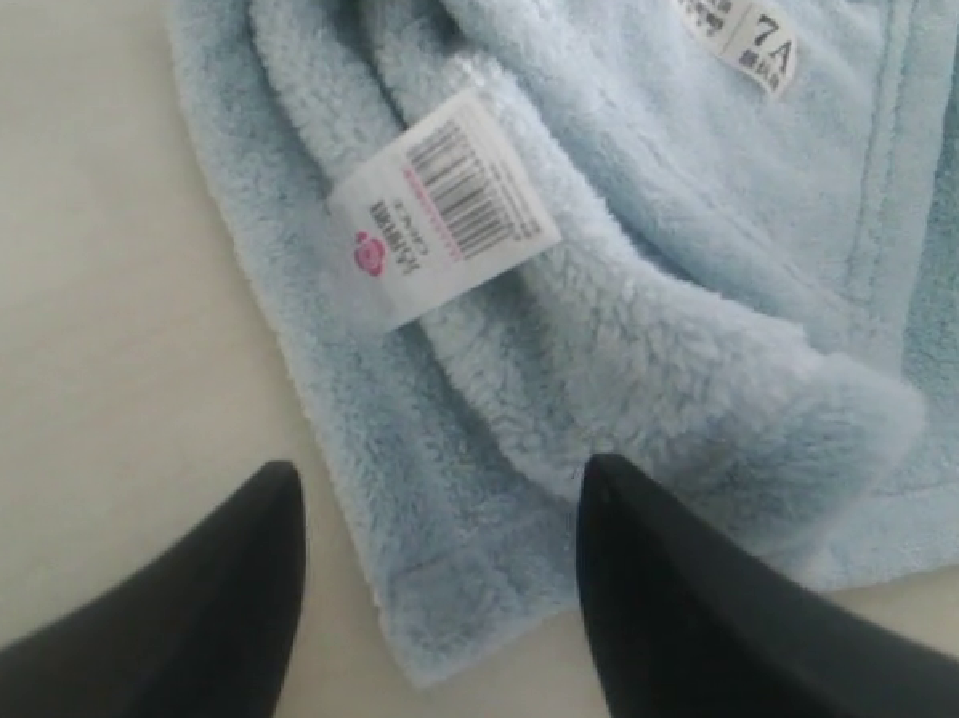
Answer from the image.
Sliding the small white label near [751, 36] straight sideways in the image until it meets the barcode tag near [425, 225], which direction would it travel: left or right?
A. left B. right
A

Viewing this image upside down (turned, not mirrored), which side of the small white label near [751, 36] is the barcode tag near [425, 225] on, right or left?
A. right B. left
A

